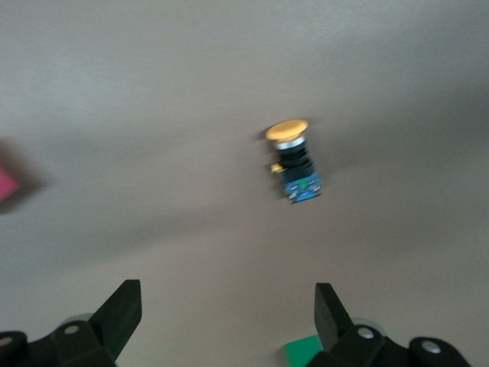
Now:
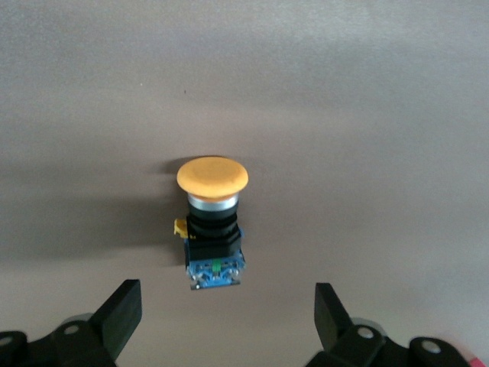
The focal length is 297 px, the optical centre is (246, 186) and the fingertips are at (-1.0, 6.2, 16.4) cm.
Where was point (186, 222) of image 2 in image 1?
[278, 162]
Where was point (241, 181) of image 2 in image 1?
[302, 126]
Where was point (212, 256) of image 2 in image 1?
[297, 178]
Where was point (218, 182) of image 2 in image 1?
[289, 129]
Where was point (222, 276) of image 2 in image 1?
[309, 191]
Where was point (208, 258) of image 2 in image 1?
[295, 179]
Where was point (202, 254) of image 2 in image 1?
[290, 178]
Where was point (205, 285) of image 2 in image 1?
[299, 199]
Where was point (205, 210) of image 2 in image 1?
[286, 148]
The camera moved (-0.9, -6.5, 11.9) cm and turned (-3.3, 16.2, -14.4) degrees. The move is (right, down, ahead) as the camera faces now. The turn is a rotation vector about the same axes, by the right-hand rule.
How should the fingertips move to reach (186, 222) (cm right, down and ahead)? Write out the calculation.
Same point in image 1: (278, 162)
Lens distortion: small
Corrected for the turn = (278, 162) rotated by (3.3, -16.2, 14.4) degrees = (201, 143)
Disparity in y = 143 - 222 = -79 px
Pixels from centre = 143 - 186 = -43 px
Depth = (focal length * move down - pixels from centre * move ahead) / disparity = (297 * (-6.5) - (-43) * 11.9) / (-79) = (-1930.5 - (-511.7)) / (-79) = -1418.8 / (-79) = 18.0 cm
Right of the camera = (x - centre x) * depth / focal length = (186 - 246) * 18.0 / 297 = -3.6 cm
Down from the camera = (y - centre y) * depth / focal length = (222 - 186) * 18.0 / 297 = 2.2 cm
Offset = (right, down, depth) - fingertips = (-3.6, 2.2, 18.0) - (-1.0, 6.2, 16.4) = (-2.6, -4.0, 1.6) cm
Between the fingers? no
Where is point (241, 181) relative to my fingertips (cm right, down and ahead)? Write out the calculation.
Same point in image 1: (302, 126)
Lens distortion: small
Corrected for the turn = (302, 126) rotated by (3.3, -16.2, 14.4) degrees = (234, 115)
Disparity in y = 115 - 181 = -66 px
Pixels from centre = 115 - 186 = -71 px
Depth = (focal length * move down - pixels from centre * move ahead) / disparity = (297 * (-6.5) - (-71) * 11.9) / (-66) = (-1930.5 - (-844.9)) / (-66) = -1085.6 / (-66) = 16.4 cm
Right of the camera = (x - centre x) * depth / focal length = (241 - 246) * 16.4 / 297 = -0.3 cm
Down from the camera = (y - centre y) * depth / focal length = (181 - 186) * 16.4 / 297 = -0.3 cm
Offset = (right, down, depth) - fingertips = (-0.3, -0.3, 16.4) - (-1.0, 6.2, 16.4) = (0.7, -6.5, 0.0) cm
Between the fingers? no
